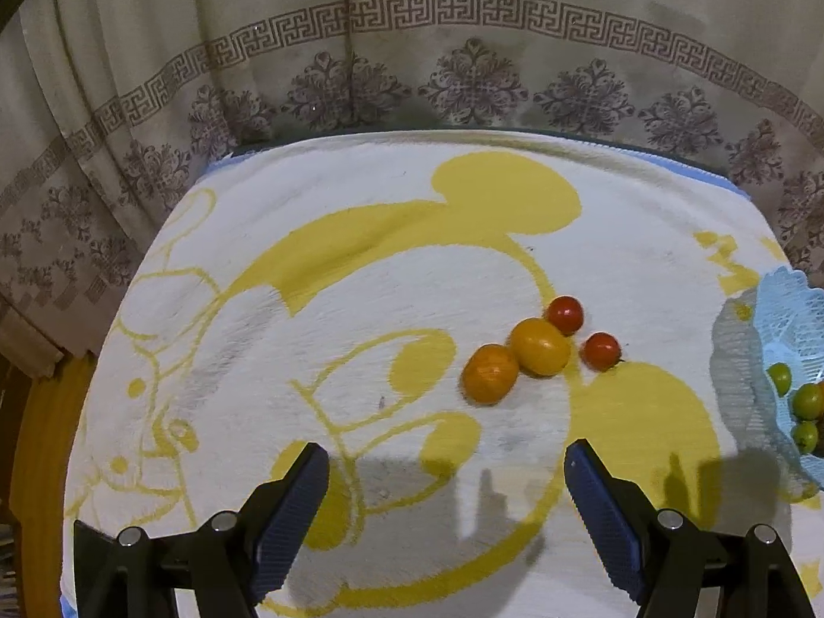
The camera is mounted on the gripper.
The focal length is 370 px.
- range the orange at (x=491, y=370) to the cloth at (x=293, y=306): 0.166 meters
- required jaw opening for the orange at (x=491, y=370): 0.033 meters
